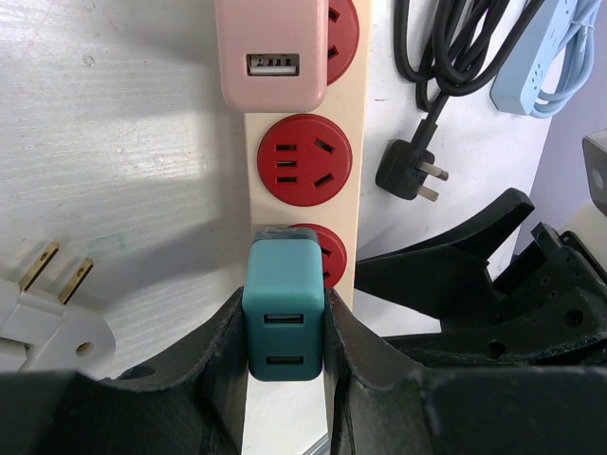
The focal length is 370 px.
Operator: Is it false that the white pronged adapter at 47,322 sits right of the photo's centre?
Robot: yes
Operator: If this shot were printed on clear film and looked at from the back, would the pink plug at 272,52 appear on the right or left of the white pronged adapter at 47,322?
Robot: left
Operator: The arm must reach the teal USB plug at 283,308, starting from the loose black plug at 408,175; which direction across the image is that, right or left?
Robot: left
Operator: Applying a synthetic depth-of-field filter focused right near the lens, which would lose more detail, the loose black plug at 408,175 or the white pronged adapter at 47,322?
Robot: the loose black plug
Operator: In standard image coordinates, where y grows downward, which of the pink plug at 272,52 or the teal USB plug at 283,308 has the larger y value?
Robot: the teal USB plug
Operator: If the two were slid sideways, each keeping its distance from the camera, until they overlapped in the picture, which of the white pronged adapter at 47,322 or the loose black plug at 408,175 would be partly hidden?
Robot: the loose black plug
